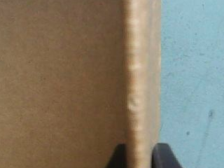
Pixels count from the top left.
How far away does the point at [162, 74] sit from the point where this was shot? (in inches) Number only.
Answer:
16.6
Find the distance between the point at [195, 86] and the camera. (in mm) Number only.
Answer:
417
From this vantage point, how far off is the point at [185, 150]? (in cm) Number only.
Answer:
39.8
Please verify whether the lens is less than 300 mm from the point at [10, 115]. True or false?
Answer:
True
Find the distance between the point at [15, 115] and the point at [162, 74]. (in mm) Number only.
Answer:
272
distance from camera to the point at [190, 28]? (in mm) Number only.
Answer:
436
